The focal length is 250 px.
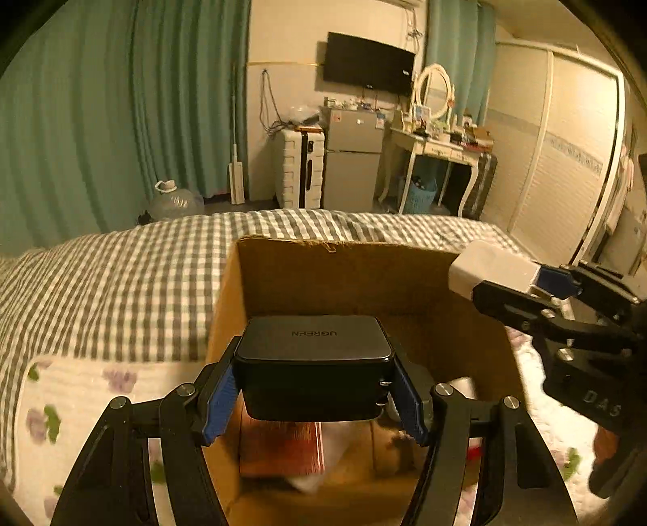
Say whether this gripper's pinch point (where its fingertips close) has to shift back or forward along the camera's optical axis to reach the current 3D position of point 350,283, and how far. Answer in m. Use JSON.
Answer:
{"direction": "forward", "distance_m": 0.091}

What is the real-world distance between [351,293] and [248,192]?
2001 mm

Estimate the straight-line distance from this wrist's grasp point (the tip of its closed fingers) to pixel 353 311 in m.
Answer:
0.14

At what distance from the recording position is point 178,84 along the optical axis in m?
1.23

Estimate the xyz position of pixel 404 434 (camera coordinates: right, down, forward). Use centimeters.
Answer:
(8.6, 15.0, 19.2)

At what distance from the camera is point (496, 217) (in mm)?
1861

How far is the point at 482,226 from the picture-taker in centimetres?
46.3

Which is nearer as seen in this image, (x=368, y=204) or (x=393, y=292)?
(x=393, y=292)

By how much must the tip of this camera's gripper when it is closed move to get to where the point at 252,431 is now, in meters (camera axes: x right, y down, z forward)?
(-0.048, 0.087, 0.035)

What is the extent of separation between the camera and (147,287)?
0.847 ft

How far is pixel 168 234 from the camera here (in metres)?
0.34

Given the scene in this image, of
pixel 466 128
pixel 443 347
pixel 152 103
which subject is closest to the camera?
pixel 443 347

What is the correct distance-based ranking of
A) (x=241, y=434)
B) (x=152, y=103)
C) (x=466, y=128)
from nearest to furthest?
(x=241, y=434) < (x=152, y=103) < (x=466, y=128)

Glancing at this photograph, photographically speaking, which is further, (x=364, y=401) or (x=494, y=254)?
(x=494, y=254)

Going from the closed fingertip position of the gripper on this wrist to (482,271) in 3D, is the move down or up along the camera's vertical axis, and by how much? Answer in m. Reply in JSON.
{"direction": "up", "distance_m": 0.038}

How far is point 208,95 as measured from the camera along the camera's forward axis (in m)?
1.39

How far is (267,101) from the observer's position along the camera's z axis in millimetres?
1499

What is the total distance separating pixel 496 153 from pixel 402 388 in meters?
2.63

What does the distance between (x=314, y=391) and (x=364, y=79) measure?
6.851 feet

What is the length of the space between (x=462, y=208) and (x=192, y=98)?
8.065 feet

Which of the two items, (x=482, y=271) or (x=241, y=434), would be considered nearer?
(x=482, y=271)

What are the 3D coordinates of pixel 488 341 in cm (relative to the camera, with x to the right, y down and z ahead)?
(15.2, 5.6, 17.3)

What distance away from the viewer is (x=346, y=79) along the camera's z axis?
1.42 metres

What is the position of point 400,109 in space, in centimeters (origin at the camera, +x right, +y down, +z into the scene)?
(72.7, -141.4, 165.3)

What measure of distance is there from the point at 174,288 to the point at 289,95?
1.83 metres

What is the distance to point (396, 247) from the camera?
0.19 meters

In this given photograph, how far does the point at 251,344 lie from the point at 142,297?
0.762 feet
